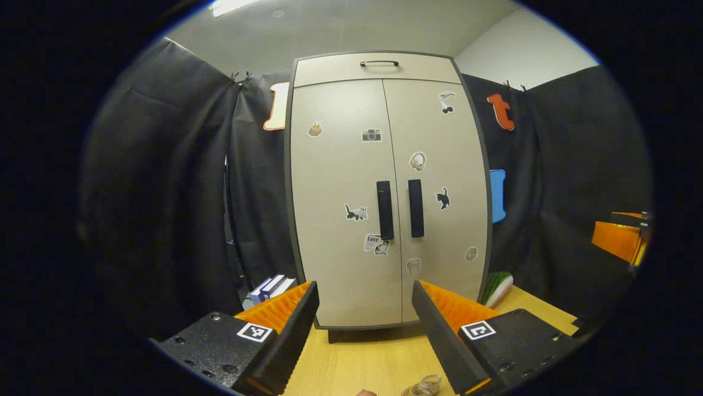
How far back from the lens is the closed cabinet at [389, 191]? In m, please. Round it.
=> The depth is 0.40 meters.
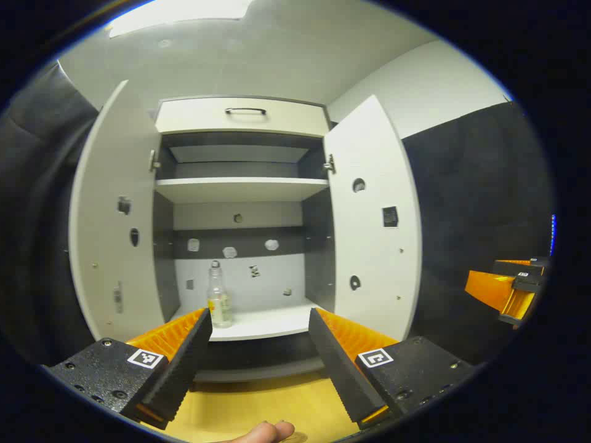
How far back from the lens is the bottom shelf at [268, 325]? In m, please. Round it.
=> The depth is 0.47 meters.
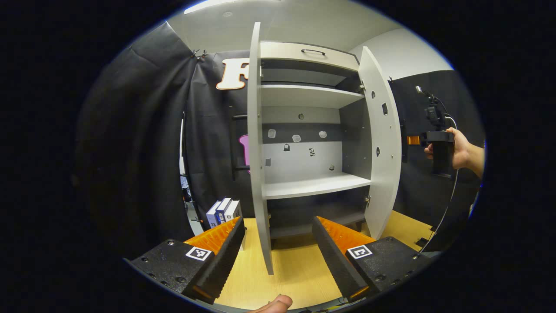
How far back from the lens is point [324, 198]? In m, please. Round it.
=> The depth is 0.75 meters.
